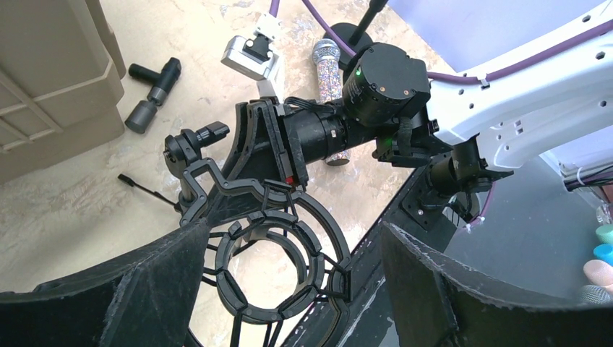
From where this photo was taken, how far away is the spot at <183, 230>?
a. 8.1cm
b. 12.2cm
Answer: b.
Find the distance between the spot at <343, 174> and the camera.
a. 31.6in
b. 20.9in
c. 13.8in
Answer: b.
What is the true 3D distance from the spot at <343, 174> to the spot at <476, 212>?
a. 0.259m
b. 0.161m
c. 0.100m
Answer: a.
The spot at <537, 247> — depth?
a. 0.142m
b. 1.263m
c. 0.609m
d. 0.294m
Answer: c.
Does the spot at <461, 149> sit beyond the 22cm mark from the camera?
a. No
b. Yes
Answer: b.
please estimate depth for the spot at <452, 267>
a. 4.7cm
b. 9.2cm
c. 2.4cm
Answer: b.
